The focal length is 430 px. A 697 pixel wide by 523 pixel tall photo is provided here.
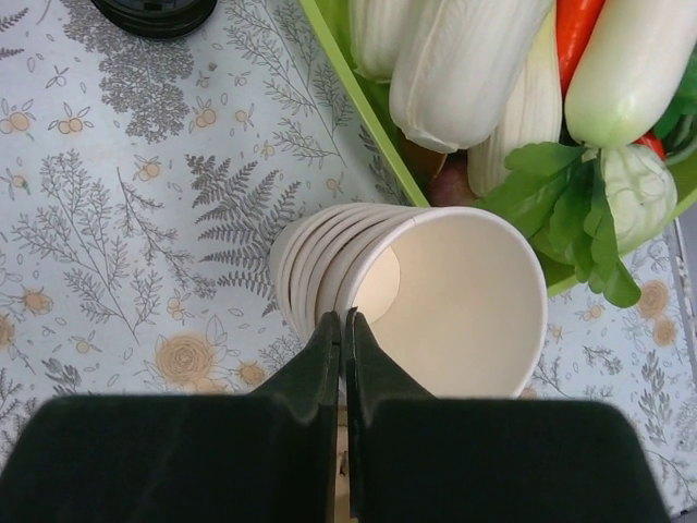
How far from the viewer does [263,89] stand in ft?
1.102

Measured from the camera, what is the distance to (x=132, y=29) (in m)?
0.288

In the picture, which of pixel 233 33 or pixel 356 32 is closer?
pixel 356 32

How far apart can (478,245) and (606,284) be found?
0.483 feet

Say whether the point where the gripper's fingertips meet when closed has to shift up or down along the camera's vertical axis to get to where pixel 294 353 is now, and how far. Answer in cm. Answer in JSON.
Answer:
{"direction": "down", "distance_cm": 5.6}

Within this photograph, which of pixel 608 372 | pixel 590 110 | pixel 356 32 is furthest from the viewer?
pixel 608 372

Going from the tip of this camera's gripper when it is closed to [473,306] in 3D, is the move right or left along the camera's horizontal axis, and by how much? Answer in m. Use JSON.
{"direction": "right", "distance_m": 0.059}

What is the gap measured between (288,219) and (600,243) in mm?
225

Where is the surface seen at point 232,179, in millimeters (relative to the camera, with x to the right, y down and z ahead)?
(-93, -69, 340)

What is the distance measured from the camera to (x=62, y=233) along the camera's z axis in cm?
32.2

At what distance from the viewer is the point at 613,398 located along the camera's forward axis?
1.441 feet

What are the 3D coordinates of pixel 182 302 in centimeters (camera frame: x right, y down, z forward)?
(-13.5, 2.9, 34.5)

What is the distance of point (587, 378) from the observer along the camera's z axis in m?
0.430

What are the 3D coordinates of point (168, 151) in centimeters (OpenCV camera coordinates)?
(-13.9, -8.8, 32.8)

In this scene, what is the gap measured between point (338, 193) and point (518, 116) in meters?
0.150

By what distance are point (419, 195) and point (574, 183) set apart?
98mm

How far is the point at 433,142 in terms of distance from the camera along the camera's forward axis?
0.804ft

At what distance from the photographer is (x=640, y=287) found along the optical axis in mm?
428

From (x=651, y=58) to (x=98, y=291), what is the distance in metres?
0.405

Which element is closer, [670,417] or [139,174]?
[139,174]

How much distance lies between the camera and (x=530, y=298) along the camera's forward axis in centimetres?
17.6

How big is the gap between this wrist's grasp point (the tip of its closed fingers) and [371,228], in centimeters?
3.6

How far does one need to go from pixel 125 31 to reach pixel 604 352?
0.502 m

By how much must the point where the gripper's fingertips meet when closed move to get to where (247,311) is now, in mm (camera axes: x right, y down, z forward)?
(-83, 18, 207)

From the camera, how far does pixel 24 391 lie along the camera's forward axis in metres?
0.331

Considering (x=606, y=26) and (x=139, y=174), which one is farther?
(x=139, y=174)

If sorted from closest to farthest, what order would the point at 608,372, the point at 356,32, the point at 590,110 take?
1. the point at 590,110
2. the point at 356,32
3. the point at 608,372
